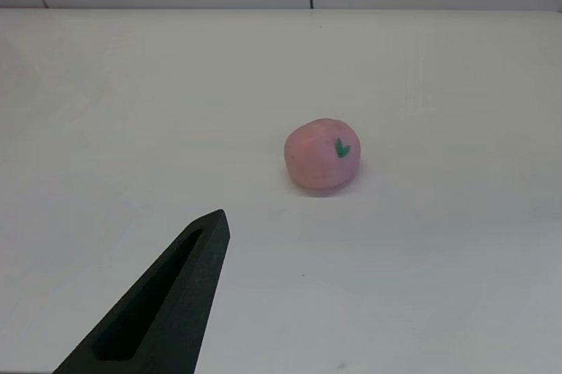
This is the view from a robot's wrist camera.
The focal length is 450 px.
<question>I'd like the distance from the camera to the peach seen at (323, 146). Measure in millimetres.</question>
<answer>338mm.</answer>
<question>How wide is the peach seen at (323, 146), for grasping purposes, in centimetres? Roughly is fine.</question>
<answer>6cm.</answer>
